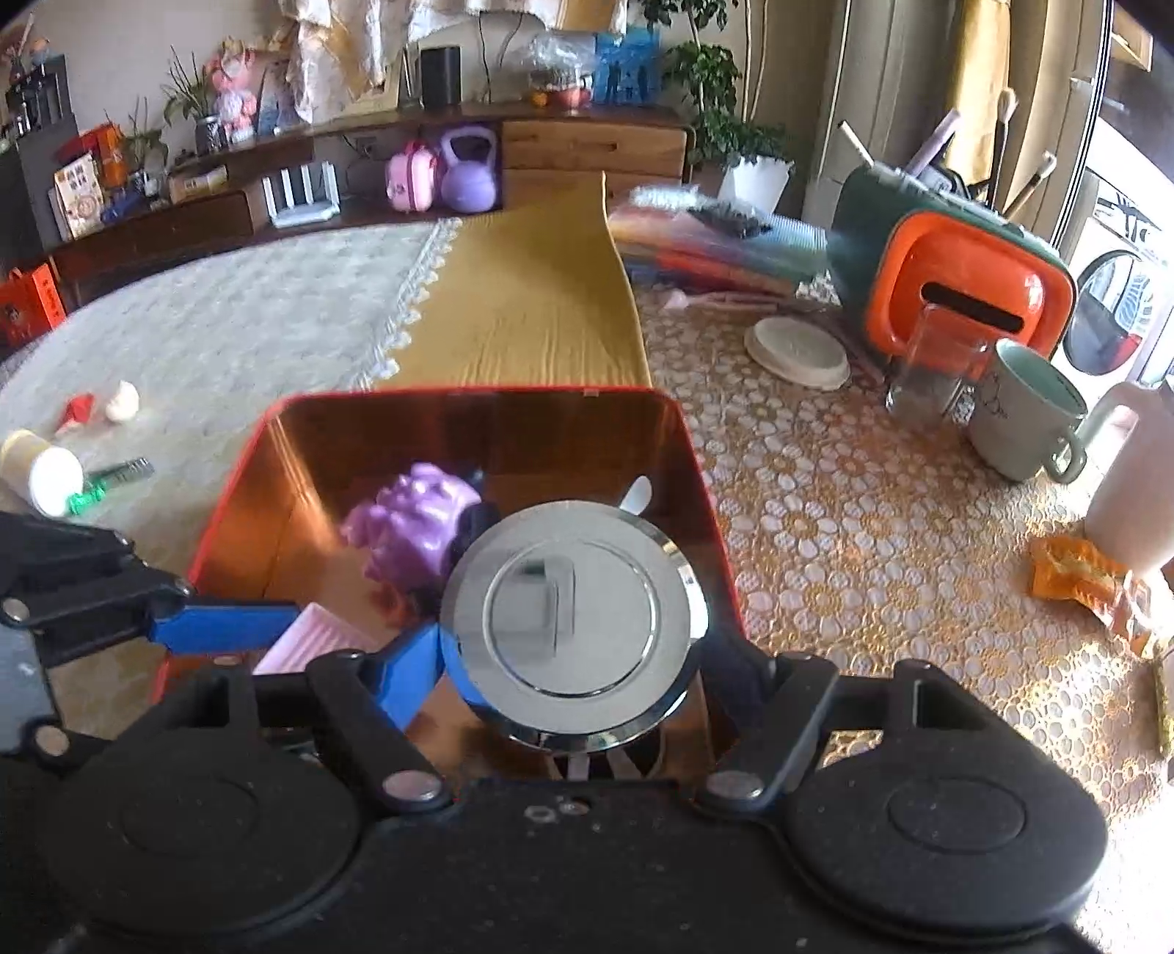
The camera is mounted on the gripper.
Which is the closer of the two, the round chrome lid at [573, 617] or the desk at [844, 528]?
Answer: round chrome lid
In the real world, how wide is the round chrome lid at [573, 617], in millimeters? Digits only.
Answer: 68
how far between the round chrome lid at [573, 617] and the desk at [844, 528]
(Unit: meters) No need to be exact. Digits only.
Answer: 0.20
